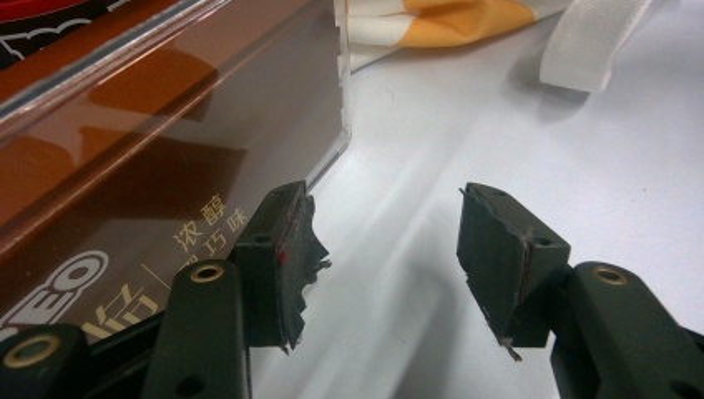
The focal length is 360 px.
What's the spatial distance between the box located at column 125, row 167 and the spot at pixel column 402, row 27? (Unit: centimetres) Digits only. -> 13.3
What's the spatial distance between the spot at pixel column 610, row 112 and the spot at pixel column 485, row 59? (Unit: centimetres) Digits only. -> 6.1
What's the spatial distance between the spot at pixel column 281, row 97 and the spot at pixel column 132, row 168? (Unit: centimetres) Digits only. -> 4.6
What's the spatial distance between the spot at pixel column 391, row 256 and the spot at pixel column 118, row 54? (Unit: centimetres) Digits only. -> 9.2
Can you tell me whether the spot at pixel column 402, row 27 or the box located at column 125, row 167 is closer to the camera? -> box located at column 125, row 167
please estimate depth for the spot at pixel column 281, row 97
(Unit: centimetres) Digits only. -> 10.2
